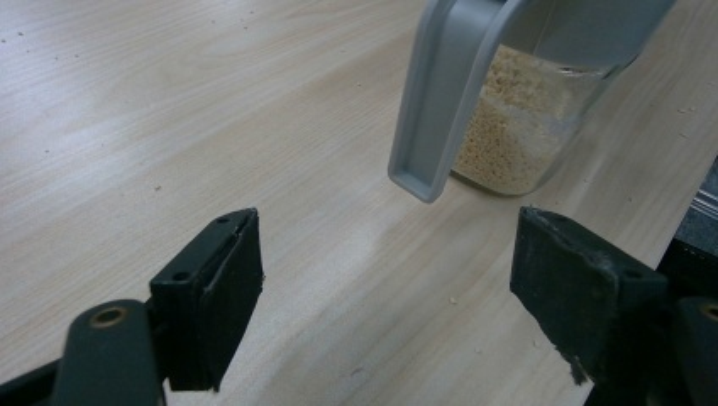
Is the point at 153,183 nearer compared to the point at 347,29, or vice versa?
the point at 153,183

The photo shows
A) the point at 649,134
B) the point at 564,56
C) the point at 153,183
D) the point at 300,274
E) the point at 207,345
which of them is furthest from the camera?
the point at 649,134

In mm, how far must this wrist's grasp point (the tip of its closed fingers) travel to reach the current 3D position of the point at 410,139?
35

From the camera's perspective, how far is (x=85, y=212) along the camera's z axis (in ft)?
0.51

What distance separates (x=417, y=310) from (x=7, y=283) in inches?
6.01

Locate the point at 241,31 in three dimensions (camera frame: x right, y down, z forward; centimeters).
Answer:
(-8.1, -11.9, 25.2)

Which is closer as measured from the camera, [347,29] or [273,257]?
[273,257]

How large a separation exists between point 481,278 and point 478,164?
49 mm

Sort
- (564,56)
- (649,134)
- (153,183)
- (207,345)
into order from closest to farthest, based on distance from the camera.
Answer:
(207,345) → (564,56) → (153,183) → (649,134)

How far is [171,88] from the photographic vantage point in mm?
210

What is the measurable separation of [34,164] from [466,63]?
0.642ft

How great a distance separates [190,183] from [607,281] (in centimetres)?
16.1

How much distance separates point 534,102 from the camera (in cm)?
13.0

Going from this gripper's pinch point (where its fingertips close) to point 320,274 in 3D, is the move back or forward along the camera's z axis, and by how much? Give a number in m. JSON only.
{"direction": "forward", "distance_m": 0.030}

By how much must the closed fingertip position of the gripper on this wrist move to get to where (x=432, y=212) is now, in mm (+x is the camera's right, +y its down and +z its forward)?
(23, -3, 52)

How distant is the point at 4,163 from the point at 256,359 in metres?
0.16

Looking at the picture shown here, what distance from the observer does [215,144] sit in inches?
7.25

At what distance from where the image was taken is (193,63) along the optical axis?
0.23 meters

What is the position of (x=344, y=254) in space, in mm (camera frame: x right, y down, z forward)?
(-6, 21, 150)

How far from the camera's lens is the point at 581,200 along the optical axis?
17.3cm

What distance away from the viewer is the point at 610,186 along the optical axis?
0.589ft

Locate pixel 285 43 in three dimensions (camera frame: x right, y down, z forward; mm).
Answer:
(-50, -108, 245)

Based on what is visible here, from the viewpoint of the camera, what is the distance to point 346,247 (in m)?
0.15

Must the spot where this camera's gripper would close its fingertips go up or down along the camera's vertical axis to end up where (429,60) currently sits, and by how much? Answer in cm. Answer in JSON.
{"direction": "up", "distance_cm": 4.9}

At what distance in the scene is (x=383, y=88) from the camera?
219mm

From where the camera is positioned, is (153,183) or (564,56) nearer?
(564,56)

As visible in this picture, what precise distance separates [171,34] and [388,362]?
0.25 metres
